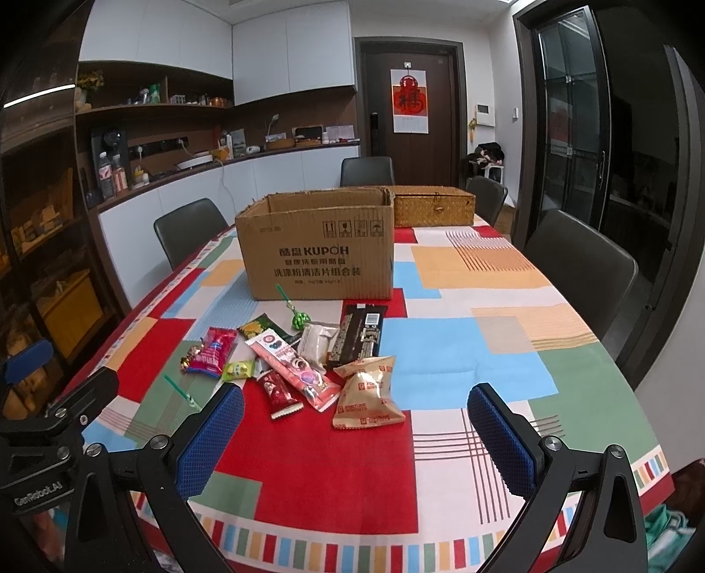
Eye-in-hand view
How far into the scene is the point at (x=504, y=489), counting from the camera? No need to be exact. Roughly 17 cm.
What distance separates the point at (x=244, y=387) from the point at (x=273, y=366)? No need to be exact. Roughly 5 cm.
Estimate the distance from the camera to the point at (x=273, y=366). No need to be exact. Roughly 29 cm.
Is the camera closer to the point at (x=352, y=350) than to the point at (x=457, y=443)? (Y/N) N.
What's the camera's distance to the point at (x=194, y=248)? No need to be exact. Roughly 95 cm.
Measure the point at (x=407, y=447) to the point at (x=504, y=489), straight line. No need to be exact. Roughly 10 cm.
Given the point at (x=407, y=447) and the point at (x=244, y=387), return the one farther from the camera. The point at (x=244, y=387).
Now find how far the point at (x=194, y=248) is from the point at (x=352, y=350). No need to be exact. Roughly 95 cm.
